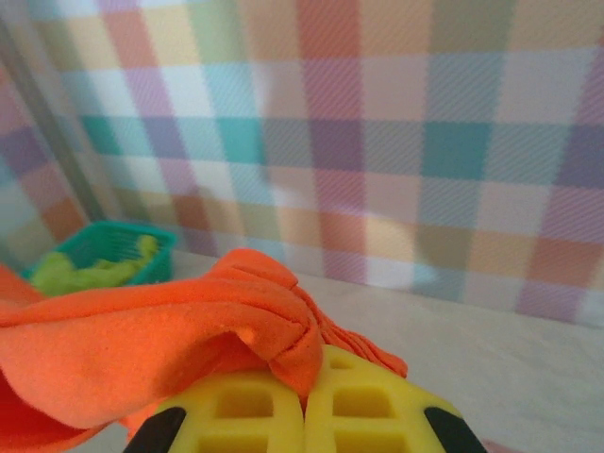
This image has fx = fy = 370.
Q1. What's the camera depth reading for pixel (416,399)?
A) 29.5 cm
B) 6.5 cm
C) 13.8 cm
D) 63.1 cm
A1. B

Q2. Depth estimate for pixel (568,182), please.
A) 28.5 cm
B) 147.6 cm
C) 85.3 cm
D) 49.3 cm
A2. D

Q3. depth check: pixel (221,360) beyond pixel (460,160)?
A) No
B) Yes
A3. A

Q4. Kindly provide the distance between pixel (568,182) and pixel (460,160).
A) 30.0 cm
B) 20.5 cm
C) 14.0 cm
D) 9.6 cm
A4. C

Q5. farther from camera: pixel (568,424) than pixel (192,384)?
A) Yes
B) No
A5. A

